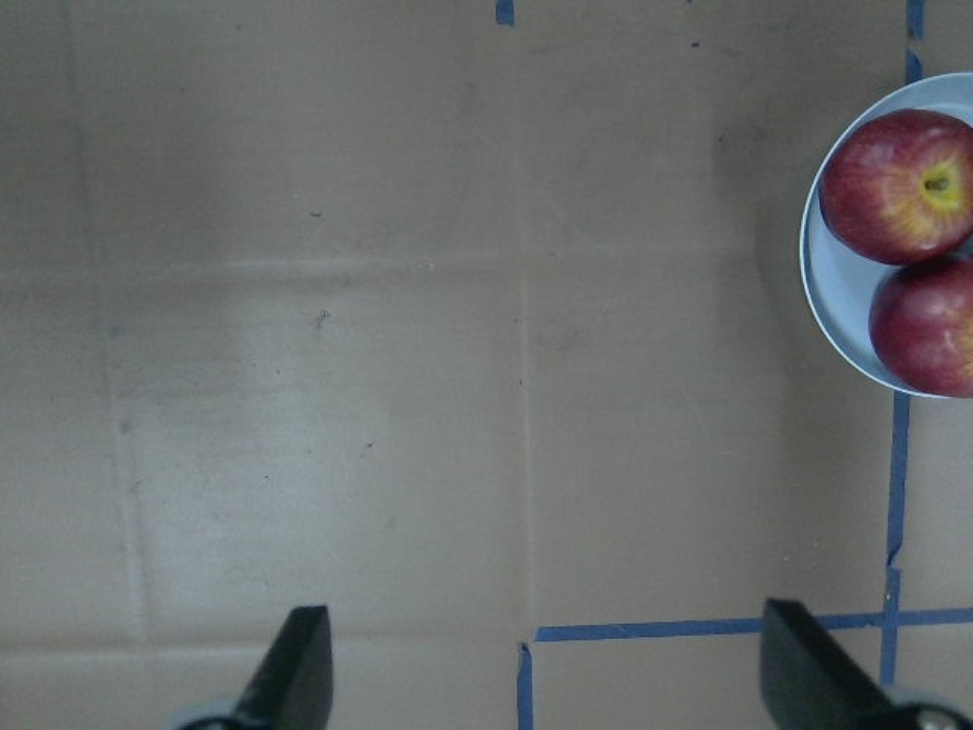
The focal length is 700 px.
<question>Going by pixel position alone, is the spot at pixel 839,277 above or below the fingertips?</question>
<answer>Above</answer>
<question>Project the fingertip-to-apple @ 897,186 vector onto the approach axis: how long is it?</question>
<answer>About 7.8 in</answer>
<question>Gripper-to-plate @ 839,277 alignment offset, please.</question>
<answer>7.5 in to the right, 3.4 in up</answer>
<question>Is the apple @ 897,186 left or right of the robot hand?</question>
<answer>Right</answer>
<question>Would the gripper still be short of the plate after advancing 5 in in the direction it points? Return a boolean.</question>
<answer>True</answer>
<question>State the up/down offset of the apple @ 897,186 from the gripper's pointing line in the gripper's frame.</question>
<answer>5.1 in up</answer>
